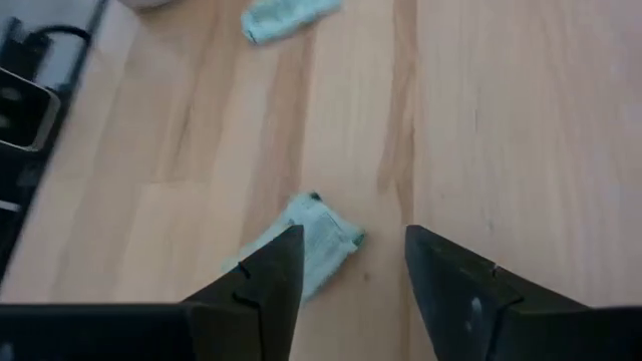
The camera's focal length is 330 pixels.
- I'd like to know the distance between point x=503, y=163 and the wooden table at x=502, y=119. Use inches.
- 0.7 in.
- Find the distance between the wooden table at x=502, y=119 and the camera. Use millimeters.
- 118 mm.
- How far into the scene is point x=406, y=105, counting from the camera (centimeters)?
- 13.3 cm.
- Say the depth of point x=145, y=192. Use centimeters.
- 17.3 cm.
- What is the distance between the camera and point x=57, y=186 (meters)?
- 0.204 m.
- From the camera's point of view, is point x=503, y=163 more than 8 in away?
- No.
